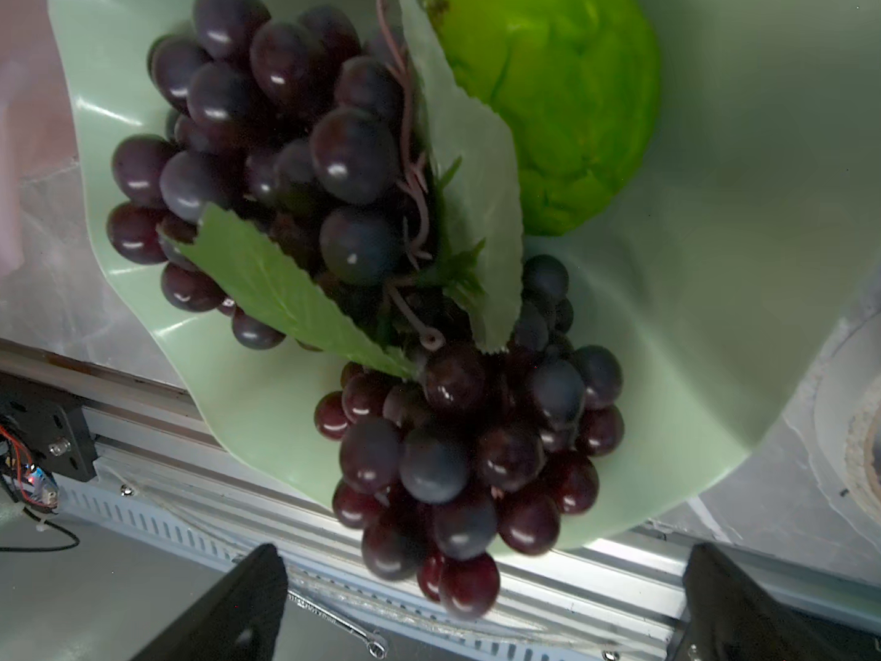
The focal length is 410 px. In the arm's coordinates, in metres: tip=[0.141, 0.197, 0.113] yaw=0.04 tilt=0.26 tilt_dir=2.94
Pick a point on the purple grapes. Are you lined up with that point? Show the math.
Purple grapes: at (438, 443)
Going straight down, the gripper lands at: (511, 512)
Gap right in the picture ≈ -0.017 m
Gap up in the picture ≈ 0.021 m
Picture right, in the arm's axes = (cos(yaw), sin(yaw)) = (cos(0.04), sin(0.04)) = (0.999, 0.040)
Picture up, in the arm's axes = (-sin(yaw), cos(yaw)) = (-0.040, 0.999)
Move = gap right · picture right + gap up · picture up = -0.017 · (0.999, 0.040) + 0.021 · (-0.040, 0.999) = (-0.018, 0.020) m
Goal = tip + move = (0.141, 0.197) + (-0.018, 0.020) = (0.123, 0.217) m
Length of the move = √((-0.018)² + 0.020²) = 0.027 m
Lined up (within 0.02 m)? 0.027 ≥ 0.02, so no
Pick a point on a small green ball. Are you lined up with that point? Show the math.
Small green ball: at (559, 92)
Going straight down, the gripper lands at: (511, 512)
Gap right in the picture ≈ 0.004 m
Gap up in the picture ≈ 0.093 m
Picture right, in the arm's axes = (cos(yaw), sin(yaw)) = (cos(0.04), sin(0.04)) = (0.999, 0.040)
Picture up, in the arm's axes = (-sin(yaw), cos(yaw)) = (-0.040, 0.999)
Move = gap right · picture right + gap up · picture up = 0.004 · (0.999, 0.040) + 0.093 · (-0.040, 0.999) = (0.000, 0.093) m
Goal = tip + move = (0.141, 0.197) + (0.000, 0.093) = (0.141, 0.290) m
Length of the move = √(0.000² + 0.093²) = 0.093 m
Lined up (within 0.02 m)? 0.093 ≥ 0.02, so no
